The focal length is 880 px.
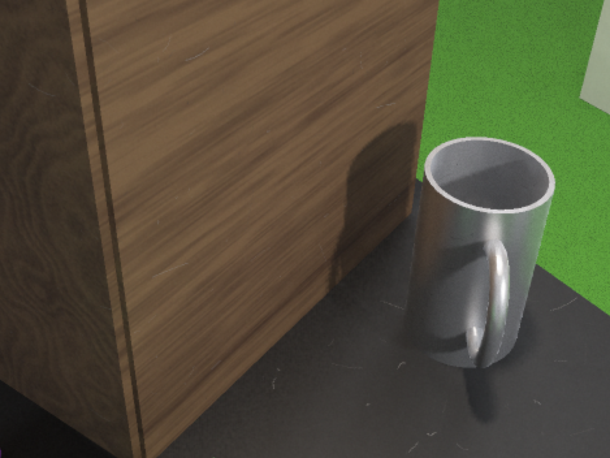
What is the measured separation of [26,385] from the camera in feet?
1.53

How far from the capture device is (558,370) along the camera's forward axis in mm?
496

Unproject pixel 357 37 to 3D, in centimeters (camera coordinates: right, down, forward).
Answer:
(2.6, -9.7, 44.3)

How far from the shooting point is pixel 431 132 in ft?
7.47

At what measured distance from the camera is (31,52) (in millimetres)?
312

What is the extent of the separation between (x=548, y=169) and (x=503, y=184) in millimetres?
37

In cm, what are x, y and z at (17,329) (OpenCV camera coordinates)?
(-13.7, 4.8, 43.8)

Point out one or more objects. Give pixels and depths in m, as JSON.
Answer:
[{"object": "mug", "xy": [472, 245], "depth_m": 0.441}]

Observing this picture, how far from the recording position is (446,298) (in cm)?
46.9

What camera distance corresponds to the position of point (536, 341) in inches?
20.19

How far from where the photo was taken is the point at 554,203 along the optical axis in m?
2.05

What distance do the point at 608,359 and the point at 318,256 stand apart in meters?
0.18

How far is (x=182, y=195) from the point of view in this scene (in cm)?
37.5
